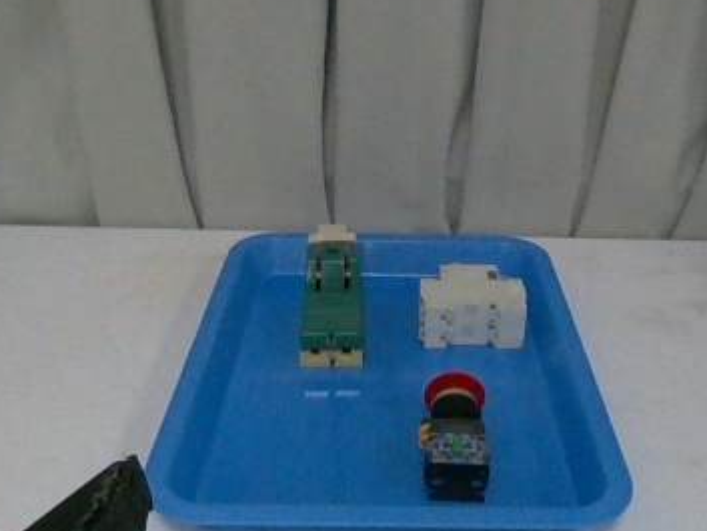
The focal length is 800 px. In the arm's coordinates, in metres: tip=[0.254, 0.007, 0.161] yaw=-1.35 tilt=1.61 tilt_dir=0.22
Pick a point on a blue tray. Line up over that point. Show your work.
Blue tray: at (271, 443)
Spot straight below the gripper: below the image
Error right in the image ≈ -0.073 m
Error up in the image ≈ 0.317 m
Image right, in the arm's axes = (cos(yaw), sin(yaw)) = (cos(-1.35), sin(-1.35)) = (0.219, -0.976)
Image up, in the arm's axes = (-sin(yaw), cos(yaw)) = (0.976, 0.219)
Move = error right × image right + error up × image up = -0.073 × (0.219, -0.976) + 0.317 × (0.976, 0.219) = (0.293, 0.141) m
Goal = tip + move = (0.254, 0.007) + (0.293, 0.141) = (0.547, 0.148) m
Distance to move = √(0.293² + 0.141²) = 0.325 m
Lined up before the move (within 0.02 m)? 0.325 ≥ 0.02, so no
